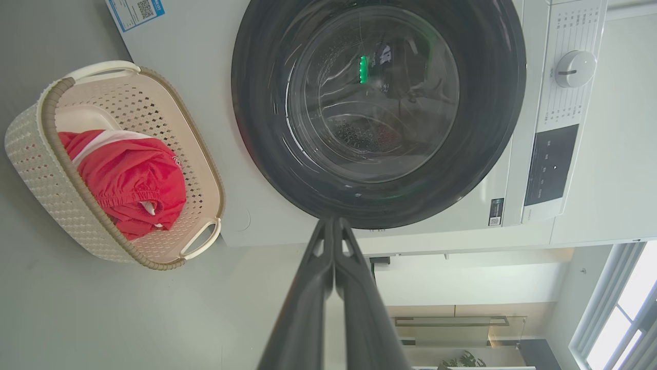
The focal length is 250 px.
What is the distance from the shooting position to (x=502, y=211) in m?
0.476

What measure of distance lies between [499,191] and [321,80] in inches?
15.41

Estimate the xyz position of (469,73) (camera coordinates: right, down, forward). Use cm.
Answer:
(22.2, -16.7, 39.4)

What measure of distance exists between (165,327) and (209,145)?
1.214 ft

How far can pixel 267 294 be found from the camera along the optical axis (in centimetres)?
90.6

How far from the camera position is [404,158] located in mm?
489

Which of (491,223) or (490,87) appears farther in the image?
(491,223)

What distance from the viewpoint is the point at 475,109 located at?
0.404m

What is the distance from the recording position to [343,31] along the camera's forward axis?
0.424 meters

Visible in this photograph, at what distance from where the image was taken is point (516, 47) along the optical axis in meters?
0.338

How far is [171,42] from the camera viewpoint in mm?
447

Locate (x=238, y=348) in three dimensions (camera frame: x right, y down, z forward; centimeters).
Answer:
(-25.2, 47.4, 70.4)

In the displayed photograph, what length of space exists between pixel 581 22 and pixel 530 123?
0.466 ft

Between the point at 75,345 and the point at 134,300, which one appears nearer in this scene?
the point at 75,345

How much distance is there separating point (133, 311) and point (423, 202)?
0.552 m

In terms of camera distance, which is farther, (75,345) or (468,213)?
(468,213)

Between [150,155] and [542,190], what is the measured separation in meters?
0.652

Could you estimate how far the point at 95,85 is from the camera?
1.089 feet

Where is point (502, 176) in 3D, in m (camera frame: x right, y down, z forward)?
(0.312, -0.006, 0.449)

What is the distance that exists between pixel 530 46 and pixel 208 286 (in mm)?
785

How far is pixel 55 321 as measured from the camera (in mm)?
318
